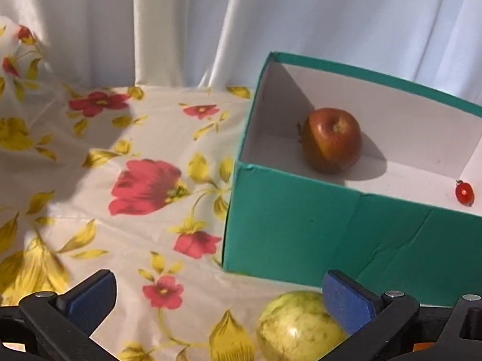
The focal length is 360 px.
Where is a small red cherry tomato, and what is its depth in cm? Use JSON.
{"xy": [465, 192], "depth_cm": 34.8}
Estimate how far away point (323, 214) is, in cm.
21.3
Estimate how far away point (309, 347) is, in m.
0.182
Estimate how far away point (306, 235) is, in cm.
22.9
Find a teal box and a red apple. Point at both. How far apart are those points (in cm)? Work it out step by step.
Teal box: at (383, 240), depth ≈ 21.6 cm
Red apple: at (332, 147), depth ≈ 34.5 cm
Offset in the image plane ≈ 7.7 cm
Depth offset = 34.5 - 21.6 = 12.9 cm
Total distance = √(offset in the image plane² + depth offset²) = √(7.7² + 12.9²) = 15.0 cm
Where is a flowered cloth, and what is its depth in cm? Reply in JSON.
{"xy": [37, 179], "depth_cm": 33.3}
